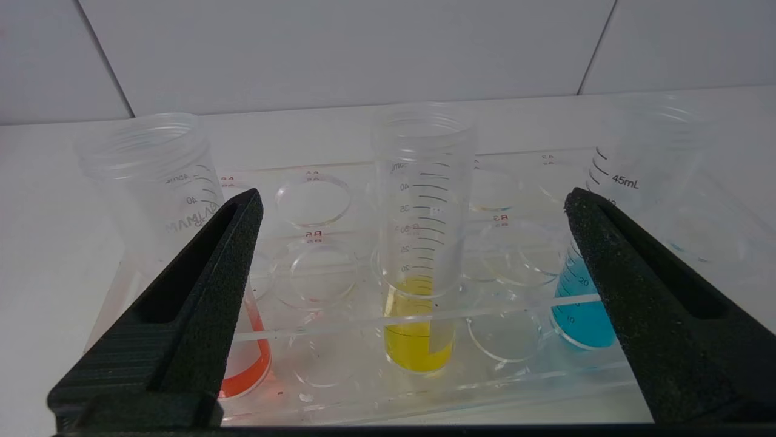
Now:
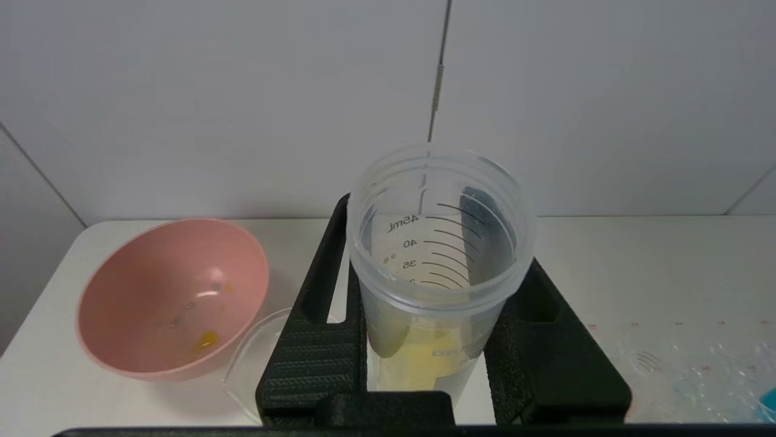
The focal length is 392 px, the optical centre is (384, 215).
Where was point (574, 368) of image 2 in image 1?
on the gripper
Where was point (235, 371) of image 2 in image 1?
out of view
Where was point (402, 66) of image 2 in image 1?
out of view
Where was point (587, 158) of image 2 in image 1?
out of view
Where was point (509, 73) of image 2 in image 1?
out of view
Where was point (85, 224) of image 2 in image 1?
out of view
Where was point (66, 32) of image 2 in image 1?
out of view
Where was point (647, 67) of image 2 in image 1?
out of view
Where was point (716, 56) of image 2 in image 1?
out of view
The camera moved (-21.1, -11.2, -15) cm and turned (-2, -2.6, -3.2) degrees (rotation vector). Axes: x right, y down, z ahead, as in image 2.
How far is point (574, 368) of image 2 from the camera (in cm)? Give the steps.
Match in image 1: it moves with the camera, so can't triangulate
Depth: about 6.9 cm
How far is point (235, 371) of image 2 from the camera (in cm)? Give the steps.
Match in image 1: out of view, so can't triangulate
Depth: about 36.3 cm
